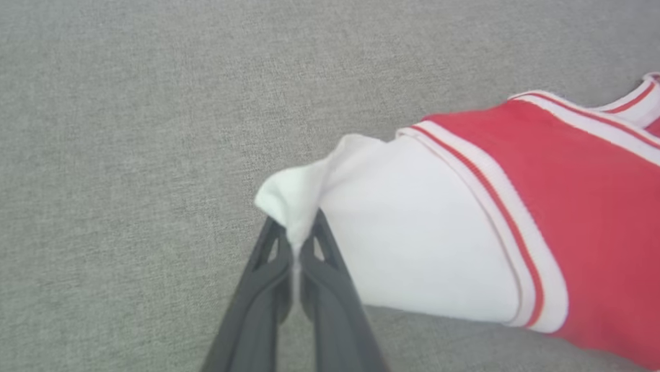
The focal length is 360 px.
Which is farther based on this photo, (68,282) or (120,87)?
(120,87)

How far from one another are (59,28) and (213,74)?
121 millimetres

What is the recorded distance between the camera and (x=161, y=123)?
198 mm

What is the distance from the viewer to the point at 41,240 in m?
0.161

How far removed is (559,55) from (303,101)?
19.0cm

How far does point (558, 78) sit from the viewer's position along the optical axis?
0.248 m

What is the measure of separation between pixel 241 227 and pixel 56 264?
0.088 metres

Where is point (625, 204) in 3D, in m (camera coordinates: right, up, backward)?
(0.147, -0.009, -0.181)

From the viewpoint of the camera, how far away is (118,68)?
0.215 meters

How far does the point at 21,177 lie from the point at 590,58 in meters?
0.374

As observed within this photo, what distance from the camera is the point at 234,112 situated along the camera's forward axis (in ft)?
0.677

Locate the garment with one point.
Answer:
[607,230]

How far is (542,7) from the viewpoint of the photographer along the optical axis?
28.7cm

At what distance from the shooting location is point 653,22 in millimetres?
298

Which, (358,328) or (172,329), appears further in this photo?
(172,329)

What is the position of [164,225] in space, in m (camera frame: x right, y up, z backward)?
(-0.083, -0.019, -0.171)

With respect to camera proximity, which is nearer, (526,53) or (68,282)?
(68,282)

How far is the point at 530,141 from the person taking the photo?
191mm
